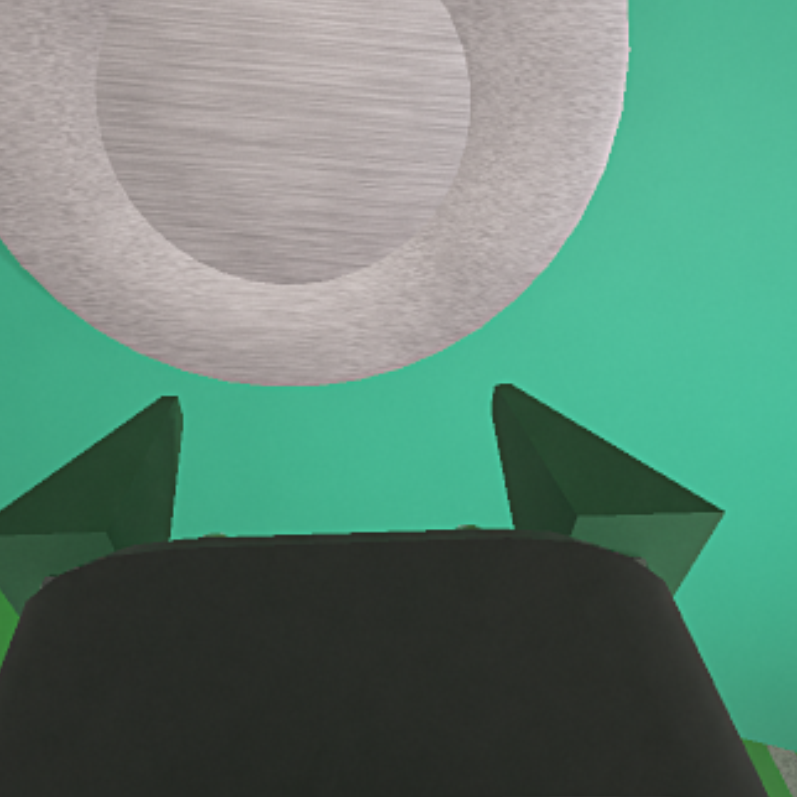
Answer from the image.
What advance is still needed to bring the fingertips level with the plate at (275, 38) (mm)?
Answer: roughly 155 millimetres
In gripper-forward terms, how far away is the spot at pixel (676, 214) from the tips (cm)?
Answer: roughly 16.0 centimetres
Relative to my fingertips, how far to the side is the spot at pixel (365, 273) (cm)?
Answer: right 1.9 centimetres
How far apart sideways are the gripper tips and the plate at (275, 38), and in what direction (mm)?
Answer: left 19 millimetres
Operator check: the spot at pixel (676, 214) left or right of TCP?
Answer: right
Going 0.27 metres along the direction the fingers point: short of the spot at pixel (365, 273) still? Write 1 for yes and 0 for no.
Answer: 0
